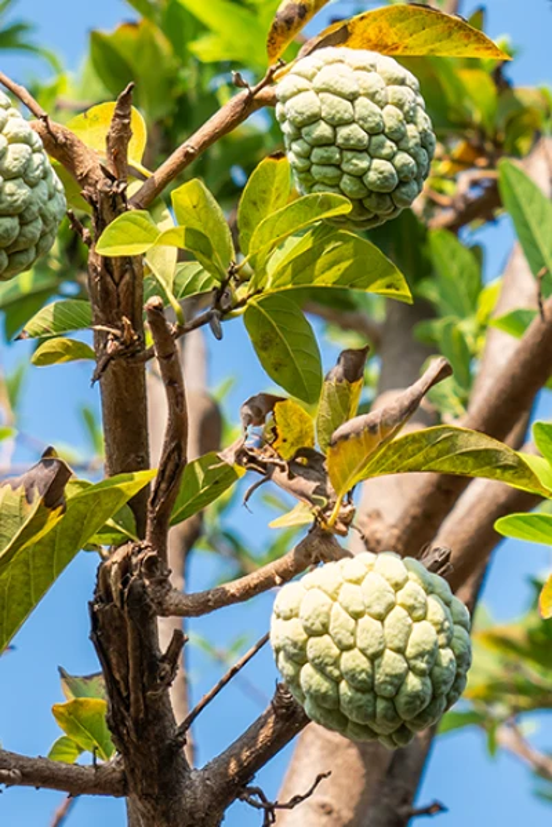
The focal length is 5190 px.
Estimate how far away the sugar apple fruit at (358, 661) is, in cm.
227.0
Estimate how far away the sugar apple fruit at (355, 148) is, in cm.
234.1
